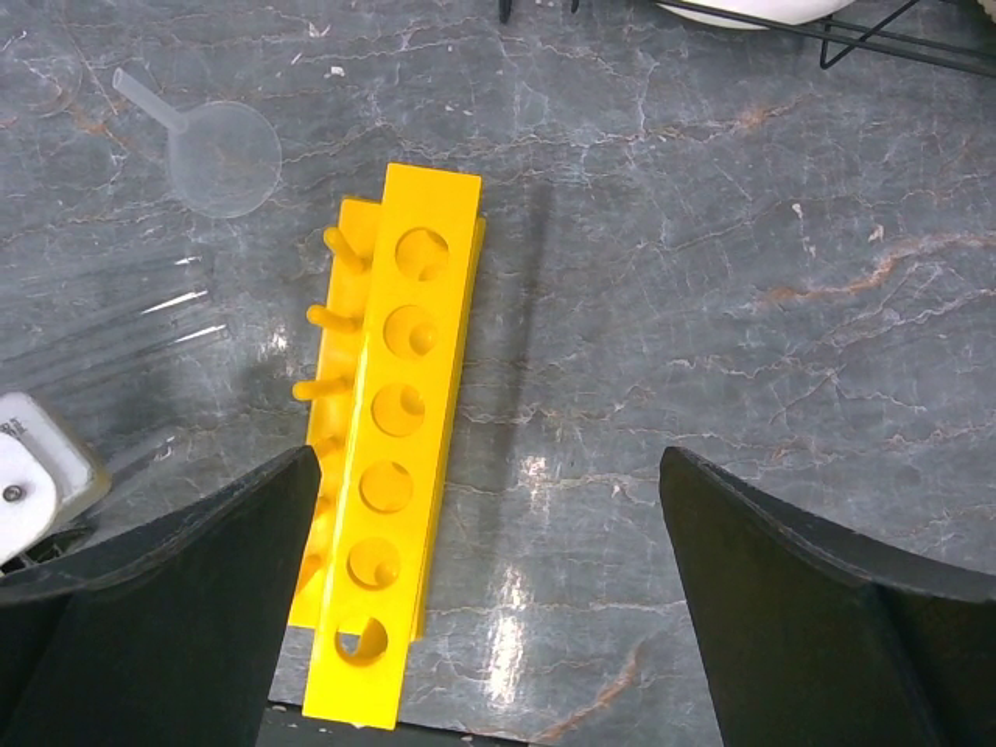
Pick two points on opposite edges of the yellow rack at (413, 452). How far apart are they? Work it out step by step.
Real size ≈ 22.7 cm
Opposite edges: (325, 717), (411, 165)
Size in the image = √((411 - 325)² + (717 - 165)²) = 559 px
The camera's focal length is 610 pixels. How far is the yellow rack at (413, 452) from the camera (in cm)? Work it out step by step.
Distance from the camera = focal length × real size / size in the image = 610 × 22.7 / 559 = 24.8 cm
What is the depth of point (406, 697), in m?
0.339
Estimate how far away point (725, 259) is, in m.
0.339
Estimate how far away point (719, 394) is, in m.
0.341
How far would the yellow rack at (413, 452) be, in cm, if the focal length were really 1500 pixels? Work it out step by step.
Distance from the camera = focal length × real size / size in the image = 1500 × 22.7 / 559 = 60.9 cm
